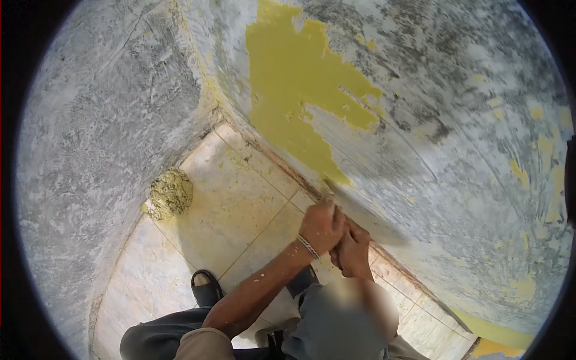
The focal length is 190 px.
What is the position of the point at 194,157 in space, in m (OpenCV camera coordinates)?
(-0.356, -0.084, 0.558)

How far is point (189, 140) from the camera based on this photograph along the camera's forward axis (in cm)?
50.8

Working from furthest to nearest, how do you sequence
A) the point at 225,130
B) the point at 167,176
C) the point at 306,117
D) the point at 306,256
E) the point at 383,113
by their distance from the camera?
the point at 225,130 > the point at 167,176 > the point at 306,256 > the point at 306,117 > the point at 383,113

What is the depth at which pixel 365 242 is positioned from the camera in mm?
317

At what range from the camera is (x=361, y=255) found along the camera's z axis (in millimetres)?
306

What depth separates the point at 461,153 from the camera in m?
0.101

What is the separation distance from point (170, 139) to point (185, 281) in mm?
482

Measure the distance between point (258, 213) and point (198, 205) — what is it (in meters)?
0.206

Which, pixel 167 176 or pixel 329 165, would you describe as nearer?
pixel 329 165

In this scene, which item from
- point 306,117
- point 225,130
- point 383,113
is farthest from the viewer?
point 225,130

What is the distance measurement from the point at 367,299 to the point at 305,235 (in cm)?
19.0

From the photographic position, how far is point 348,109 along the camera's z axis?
0.550ft

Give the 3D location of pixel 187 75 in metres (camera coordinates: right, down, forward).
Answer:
(-0.246, -0.234, 0.303)

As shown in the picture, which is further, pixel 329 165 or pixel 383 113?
pixel 329 165

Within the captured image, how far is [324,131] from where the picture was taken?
0.234m

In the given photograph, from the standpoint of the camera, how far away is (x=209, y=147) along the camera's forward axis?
1.870 ft

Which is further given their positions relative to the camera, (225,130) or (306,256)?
(225,130)

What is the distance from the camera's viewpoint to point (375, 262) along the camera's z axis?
24.06 inches

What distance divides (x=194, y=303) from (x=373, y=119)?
76.0cm

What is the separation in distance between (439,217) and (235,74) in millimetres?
369

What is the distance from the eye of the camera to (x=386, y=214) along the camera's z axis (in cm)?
30.4

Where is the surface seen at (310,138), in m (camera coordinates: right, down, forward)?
(0.018, -0.065, 0.277)

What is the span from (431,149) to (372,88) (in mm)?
72
